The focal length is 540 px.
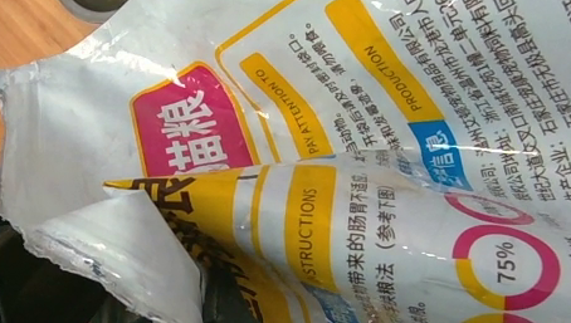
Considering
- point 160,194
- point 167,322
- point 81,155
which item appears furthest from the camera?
point 81,155

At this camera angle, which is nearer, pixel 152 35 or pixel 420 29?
pixel 420 29

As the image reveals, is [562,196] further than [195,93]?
No

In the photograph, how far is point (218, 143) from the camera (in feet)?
0.473

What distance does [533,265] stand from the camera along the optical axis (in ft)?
0.349

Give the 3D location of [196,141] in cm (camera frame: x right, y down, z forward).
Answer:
(-2.4, -0.5, 14.5)

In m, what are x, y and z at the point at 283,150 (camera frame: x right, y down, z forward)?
(-0.001, -0.003, 0.144)

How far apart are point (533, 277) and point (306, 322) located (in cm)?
5.2

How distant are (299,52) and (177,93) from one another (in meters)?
0.036

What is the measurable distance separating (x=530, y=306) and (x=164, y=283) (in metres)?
0.070

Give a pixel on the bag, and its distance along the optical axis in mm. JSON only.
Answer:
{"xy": [482, 102], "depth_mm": 134}

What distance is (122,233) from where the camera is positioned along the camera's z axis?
0.349ft

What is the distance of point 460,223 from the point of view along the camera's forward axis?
110 millimetres

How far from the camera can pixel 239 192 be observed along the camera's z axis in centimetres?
11.7

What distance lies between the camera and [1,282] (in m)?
0.152

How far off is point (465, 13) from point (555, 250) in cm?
5.5

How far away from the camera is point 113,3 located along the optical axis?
0.352 metres

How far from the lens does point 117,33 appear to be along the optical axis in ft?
0.537
